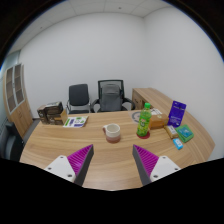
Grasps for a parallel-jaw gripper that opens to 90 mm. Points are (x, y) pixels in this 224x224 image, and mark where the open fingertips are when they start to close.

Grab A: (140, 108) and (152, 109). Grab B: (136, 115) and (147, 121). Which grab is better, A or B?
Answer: A

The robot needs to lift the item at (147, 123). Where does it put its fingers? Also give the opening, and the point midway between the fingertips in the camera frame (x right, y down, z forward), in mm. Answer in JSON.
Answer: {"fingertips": [[140, 107], [152, 112]], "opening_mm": 73, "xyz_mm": [173, -9, 428]}

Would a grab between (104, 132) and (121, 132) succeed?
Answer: Yes

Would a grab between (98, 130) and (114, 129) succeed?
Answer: No

